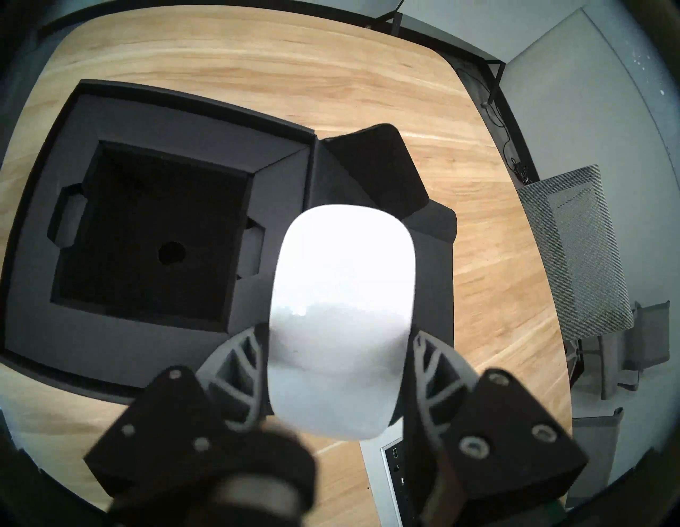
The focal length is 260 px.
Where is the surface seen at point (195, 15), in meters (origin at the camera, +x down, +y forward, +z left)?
(-0.441, 0.371, 0.258)

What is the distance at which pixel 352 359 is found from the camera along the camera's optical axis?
99 mm

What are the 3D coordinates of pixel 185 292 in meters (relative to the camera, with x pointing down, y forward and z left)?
(0.033, 0.230, 0.141)

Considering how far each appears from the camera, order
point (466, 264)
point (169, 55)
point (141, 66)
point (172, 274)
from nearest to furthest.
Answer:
point (172, 274) < point (141, 66) < point (169, 55) < point (466, 264)

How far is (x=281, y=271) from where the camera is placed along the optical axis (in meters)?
0.104

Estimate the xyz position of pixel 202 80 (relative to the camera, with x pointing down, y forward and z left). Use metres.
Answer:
(-0.269, 0.351, 0.205)

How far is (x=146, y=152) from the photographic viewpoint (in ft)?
0.563

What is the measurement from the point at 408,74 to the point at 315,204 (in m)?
0.536

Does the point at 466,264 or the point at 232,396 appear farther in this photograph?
the point at 466,264

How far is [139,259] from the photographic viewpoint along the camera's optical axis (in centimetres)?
21.5

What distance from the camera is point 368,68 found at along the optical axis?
1.627 ft

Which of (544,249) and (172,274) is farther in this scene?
(544,249)

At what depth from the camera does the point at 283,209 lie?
0.204 meters

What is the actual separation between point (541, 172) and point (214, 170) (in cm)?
258.6

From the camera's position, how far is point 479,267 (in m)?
0.491

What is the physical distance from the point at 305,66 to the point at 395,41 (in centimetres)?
30.2

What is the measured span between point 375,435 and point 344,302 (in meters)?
0.066

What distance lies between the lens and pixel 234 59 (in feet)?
1.249

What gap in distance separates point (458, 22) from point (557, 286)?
5.960ft

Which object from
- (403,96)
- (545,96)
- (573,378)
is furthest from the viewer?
(545,96)

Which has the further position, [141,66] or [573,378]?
[573,378]

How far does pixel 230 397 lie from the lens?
0.231 feet

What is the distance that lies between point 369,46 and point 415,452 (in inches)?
27.38
